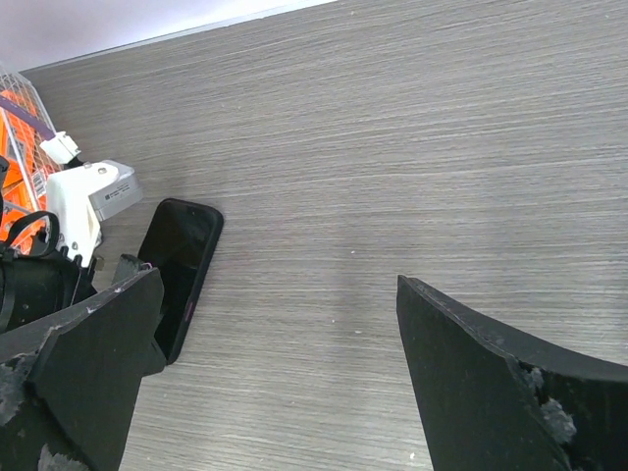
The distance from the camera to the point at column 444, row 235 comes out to 0.33 m.
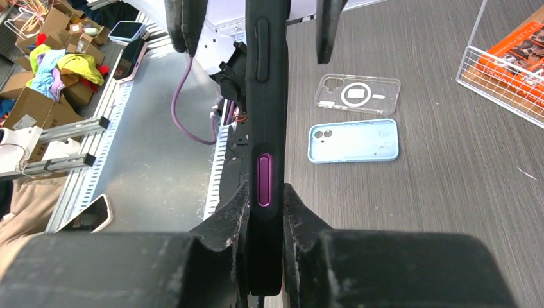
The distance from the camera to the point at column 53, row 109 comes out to 2.05 m.
